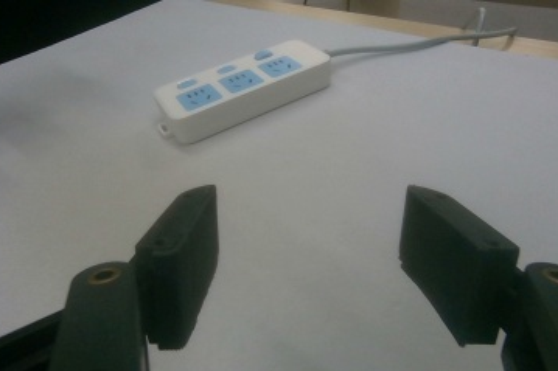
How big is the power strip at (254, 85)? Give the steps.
Real span ≈ 16.1 cm
Opposite edges: (168, 118), (328, 58)
Span in pixels = √((328 - 168)² + (118 - 58)²) = 171 px
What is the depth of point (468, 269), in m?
0.07
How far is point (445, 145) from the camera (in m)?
0.27
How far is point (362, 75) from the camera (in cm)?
35.3
